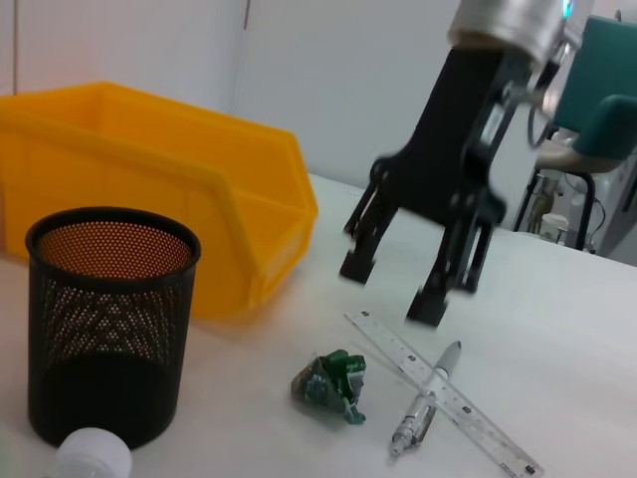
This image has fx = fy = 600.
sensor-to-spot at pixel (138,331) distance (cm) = 29.0
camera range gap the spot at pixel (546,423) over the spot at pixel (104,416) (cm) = 10.8
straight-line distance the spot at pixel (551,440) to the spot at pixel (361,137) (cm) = 49.5
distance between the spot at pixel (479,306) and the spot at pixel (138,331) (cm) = 35.4
